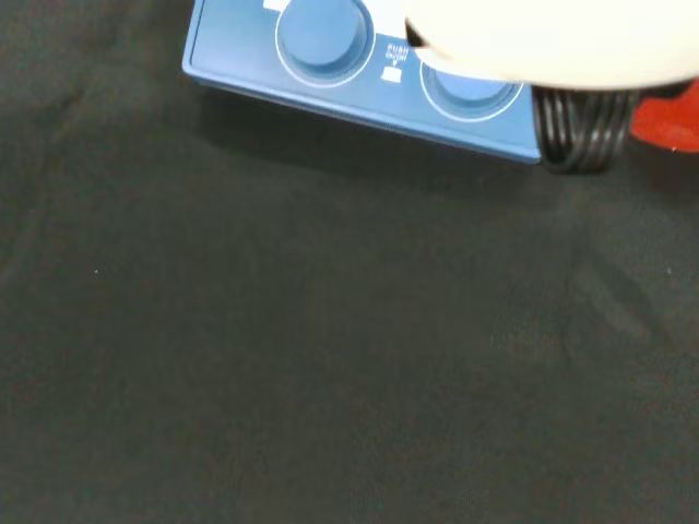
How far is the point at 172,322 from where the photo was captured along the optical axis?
0.273 metres

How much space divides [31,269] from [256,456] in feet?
0.407

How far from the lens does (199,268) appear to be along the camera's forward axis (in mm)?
281

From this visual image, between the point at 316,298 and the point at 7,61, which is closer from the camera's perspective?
the point at 316,298

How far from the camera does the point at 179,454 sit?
0.255 m

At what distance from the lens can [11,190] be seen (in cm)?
29.4

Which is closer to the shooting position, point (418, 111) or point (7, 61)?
point (418, 111)

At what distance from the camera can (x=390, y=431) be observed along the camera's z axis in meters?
0.257

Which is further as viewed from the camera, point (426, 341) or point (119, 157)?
point (119, 157)

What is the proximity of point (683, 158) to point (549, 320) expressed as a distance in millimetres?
96

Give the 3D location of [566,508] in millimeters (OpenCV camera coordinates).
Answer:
(78, 90, 247)

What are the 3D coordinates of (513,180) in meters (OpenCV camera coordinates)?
(0.070, -0.036, 0.290)

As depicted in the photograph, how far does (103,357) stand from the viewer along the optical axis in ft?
0.881

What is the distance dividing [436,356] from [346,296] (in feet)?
0.144

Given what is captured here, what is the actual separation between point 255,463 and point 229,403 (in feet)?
0.082

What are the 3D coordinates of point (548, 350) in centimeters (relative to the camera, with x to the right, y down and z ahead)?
(7.8, 3.5, 26.6)

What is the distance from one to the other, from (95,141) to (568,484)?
0.800ft

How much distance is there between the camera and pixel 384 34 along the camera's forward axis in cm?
27.6

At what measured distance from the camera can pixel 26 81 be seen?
0.313 meters

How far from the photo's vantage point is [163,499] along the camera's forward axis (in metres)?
0.250

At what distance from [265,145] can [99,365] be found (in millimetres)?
116
